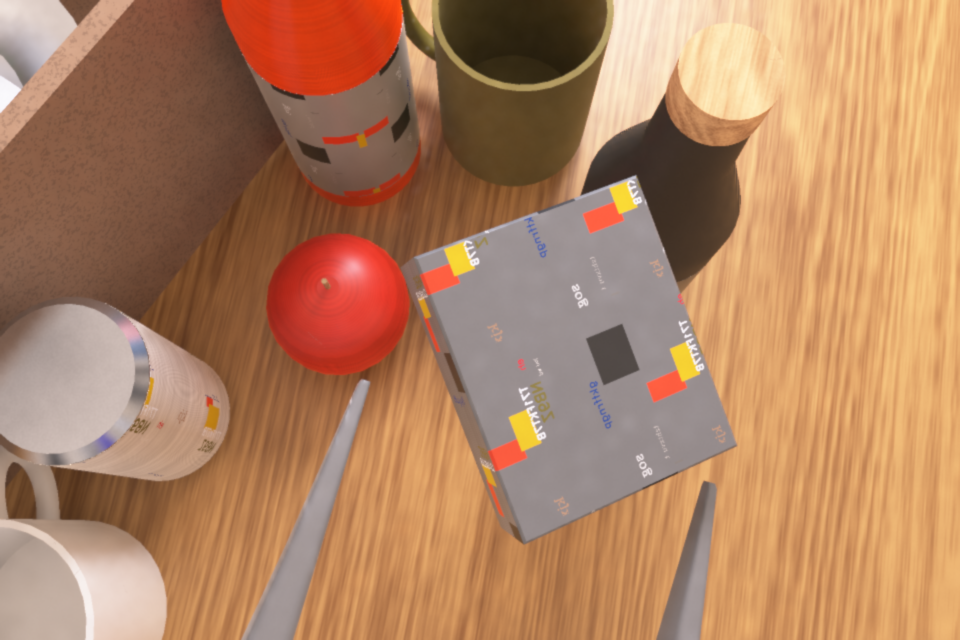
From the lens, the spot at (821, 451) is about 45.0 centimeters away.
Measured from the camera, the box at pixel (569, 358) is 23.8 centimeters away.
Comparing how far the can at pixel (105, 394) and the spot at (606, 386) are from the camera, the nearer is the spot at (606, 386).
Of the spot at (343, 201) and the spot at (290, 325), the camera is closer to the spot at (290, 325).
